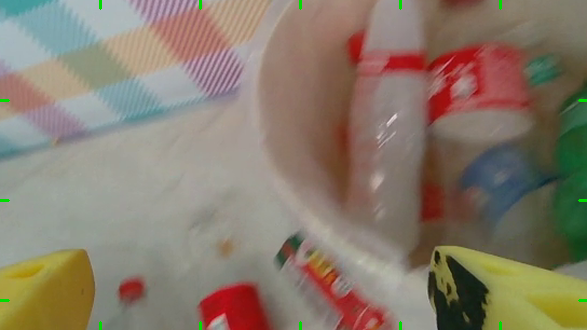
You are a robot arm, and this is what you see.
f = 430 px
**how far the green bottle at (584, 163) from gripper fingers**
About 23.7cm.

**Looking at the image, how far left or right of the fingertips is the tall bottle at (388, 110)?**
Looks like 8.9cm right.

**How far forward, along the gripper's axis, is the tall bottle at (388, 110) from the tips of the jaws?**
I'd say 19.1cm.

